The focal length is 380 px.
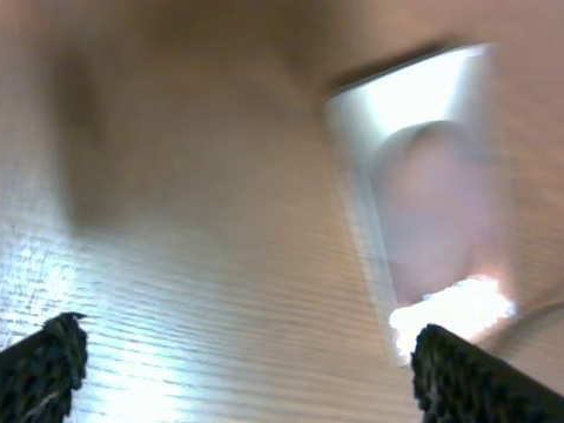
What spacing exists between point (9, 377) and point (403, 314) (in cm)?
19.4

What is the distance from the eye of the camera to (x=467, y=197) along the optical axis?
0.22m

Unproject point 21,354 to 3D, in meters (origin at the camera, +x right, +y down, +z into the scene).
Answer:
(-0.051, 0.028, 0.071)

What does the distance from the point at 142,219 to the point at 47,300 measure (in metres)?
0.05

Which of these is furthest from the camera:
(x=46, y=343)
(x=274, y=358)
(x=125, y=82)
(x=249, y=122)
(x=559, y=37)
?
(x=559, y=37)

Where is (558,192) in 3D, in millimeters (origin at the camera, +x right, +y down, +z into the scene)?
(167, -12, 244)

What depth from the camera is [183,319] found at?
172 millimetres

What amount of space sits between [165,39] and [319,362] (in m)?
0.17

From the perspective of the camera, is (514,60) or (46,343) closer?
(46,343)

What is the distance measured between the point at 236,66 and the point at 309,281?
0.350 feet

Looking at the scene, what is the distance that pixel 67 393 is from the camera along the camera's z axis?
0.297 feet

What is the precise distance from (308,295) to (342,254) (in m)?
0.03

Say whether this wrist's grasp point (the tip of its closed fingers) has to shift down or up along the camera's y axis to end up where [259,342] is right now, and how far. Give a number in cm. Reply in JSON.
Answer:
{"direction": "down", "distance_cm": 3.1}

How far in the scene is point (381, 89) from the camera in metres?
0.18

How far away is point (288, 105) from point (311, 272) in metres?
0.08

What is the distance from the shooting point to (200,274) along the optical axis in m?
0.17

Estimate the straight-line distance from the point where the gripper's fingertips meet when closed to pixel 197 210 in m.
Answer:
0.08

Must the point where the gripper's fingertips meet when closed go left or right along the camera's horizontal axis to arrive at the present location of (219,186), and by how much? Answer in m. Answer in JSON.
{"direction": "left", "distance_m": 0.019}

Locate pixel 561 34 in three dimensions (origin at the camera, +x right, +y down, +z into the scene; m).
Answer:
(0.150, -0.096, 0.219)

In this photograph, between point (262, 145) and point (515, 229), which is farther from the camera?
point (515, 229)

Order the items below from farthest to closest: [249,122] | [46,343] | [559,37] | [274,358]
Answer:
[559,37] > [274,358] > [249,122] > [46,343]

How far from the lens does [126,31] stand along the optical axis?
140mm

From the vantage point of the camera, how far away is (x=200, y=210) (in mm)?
165

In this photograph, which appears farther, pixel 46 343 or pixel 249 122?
pixel 249 122

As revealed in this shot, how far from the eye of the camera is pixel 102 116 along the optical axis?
14.3 cm

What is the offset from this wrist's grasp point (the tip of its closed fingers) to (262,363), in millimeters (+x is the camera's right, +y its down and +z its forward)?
(-1, 43, 98)

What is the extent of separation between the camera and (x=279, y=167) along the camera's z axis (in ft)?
0.57
